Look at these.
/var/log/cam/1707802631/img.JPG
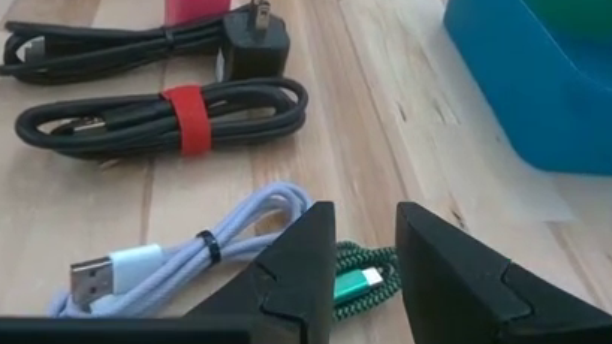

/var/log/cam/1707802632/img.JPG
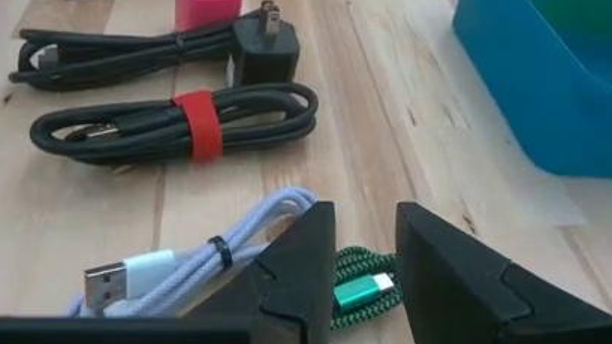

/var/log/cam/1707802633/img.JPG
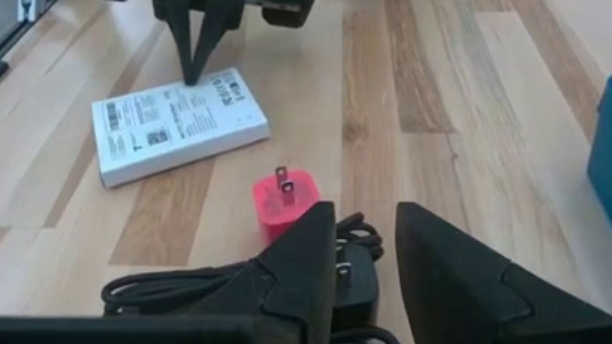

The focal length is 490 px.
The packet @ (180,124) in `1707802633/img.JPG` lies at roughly 35 cm from the camera.
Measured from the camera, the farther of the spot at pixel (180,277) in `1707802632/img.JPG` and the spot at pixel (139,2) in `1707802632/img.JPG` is the spot at pixel (139,2) in `1707802632/img.JPG`.
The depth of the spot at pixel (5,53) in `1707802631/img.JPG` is 23 cm.
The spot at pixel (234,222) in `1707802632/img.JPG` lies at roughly 22 cm from the camera.
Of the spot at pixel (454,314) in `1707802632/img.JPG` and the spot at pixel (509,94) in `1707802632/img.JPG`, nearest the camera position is the spot at pixel (454,314) in `1707802632/img.JPG`.
